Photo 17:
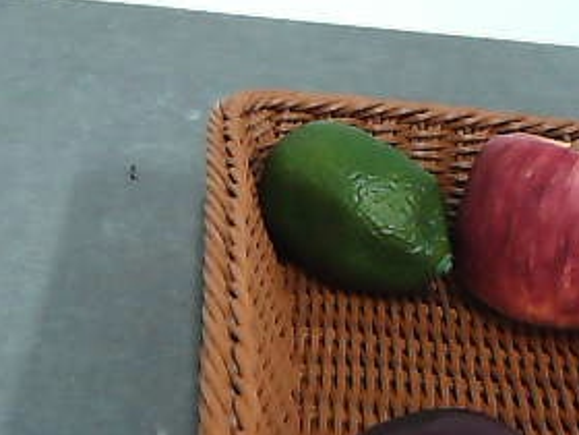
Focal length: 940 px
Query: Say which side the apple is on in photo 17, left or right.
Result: Right
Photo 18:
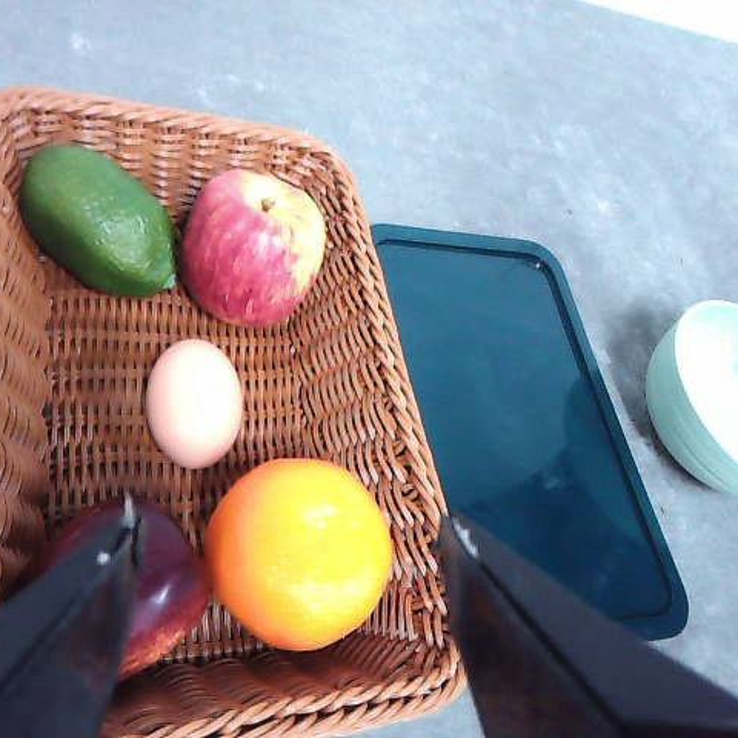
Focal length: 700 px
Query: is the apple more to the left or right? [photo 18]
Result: Left
